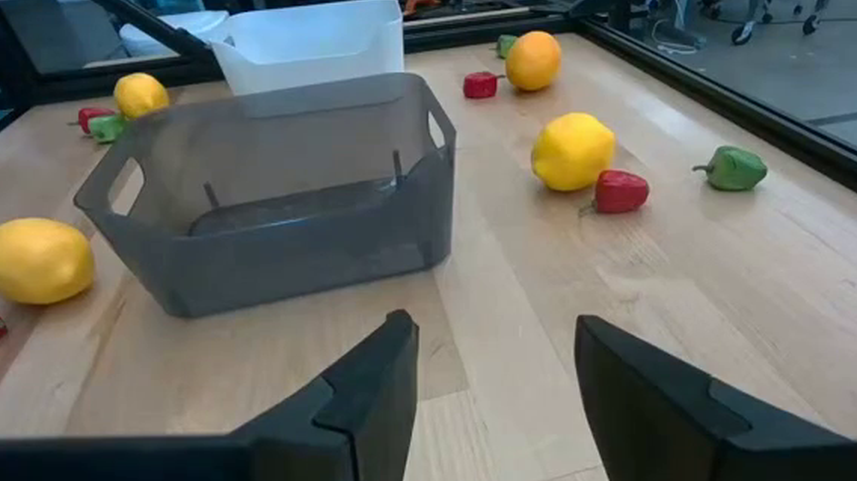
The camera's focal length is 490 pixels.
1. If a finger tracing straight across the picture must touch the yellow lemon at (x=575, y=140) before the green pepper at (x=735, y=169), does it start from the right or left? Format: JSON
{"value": "left"}
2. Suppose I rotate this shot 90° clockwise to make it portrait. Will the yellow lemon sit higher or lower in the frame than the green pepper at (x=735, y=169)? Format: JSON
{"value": "higher"}
